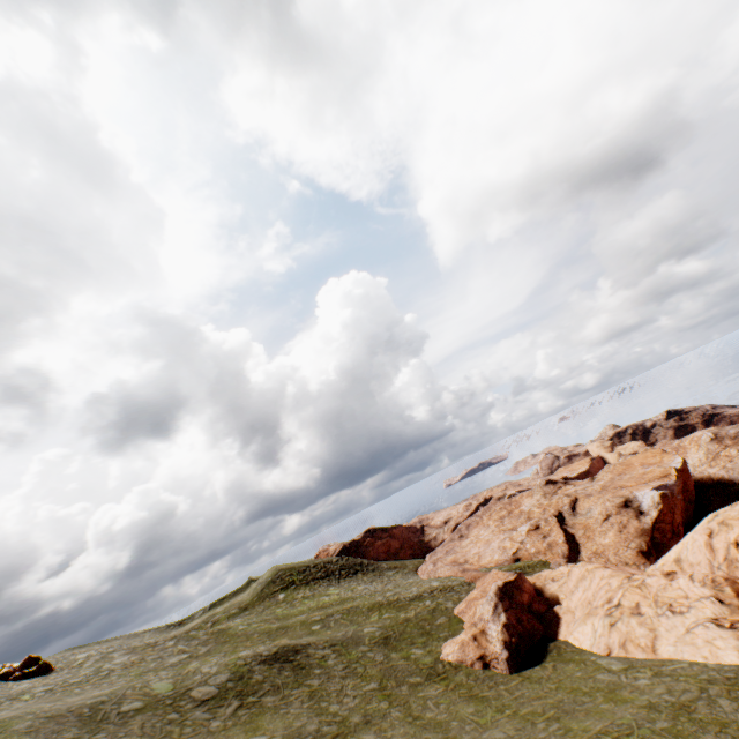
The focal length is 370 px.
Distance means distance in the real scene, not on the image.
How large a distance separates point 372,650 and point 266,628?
15145mm

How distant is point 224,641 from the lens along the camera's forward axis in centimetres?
3203

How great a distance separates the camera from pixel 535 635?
23.7 metres

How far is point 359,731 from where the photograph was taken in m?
15.7

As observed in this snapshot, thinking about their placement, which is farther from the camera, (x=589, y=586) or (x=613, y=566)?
(x=613, y=566)

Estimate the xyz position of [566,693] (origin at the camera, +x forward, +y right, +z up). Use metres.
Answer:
(15.99, 8.52, -14.02)

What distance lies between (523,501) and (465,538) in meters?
14.4

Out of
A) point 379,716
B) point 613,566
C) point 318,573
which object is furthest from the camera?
point 318,573

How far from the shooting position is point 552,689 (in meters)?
16.7

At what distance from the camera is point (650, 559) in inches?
1326

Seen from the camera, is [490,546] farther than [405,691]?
Yes

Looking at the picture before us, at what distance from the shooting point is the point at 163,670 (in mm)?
26734

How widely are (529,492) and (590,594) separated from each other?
48950 millimetres

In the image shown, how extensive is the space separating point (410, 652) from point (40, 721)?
18859 millimetres

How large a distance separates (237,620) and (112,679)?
786 inches

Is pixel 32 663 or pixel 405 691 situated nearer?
pixel 405 691

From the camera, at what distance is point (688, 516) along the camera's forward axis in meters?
46.8

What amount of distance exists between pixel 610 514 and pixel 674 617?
2378 centimetres

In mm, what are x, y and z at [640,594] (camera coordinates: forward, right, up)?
(21375, 15664, -12992)

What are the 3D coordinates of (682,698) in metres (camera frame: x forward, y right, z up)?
(13.41, 11.38, -11.93)

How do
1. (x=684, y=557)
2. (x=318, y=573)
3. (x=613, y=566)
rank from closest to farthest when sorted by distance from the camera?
(x=684, y=557) → (x=613, y=566) → (x=318, y=573)

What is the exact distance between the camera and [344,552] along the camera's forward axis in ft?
220

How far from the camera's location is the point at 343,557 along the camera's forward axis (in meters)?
59.2
